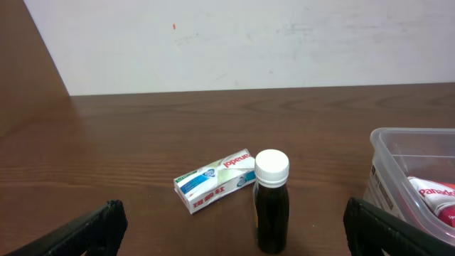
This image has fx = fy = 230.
Operator: For the container at column 414, row 151, the stationary target, which direction must the white cap at column 272, row 161 be moved horizontally in the image? Format: JSON
Robot: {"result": "right"}
Operator: Which way across the photo must the container at column 414, row 151 be dragged so that it reaches the bottle? Answer right or left. Format: JSON
Robot: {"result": "left"}
Operator: To get the white toothpaste box at column 204, row 185 over to the container at column 414, row 151, would it have to go right or left in the image? Format: JSON
Robot: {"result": "right"}
Operator: which direction in depth does the white cap at column 272, row 161 travel to get to the white toothpaste box at column 204, row 185: farther from the camera or closer to it? Format: JSON
Robot: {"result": "farther"}
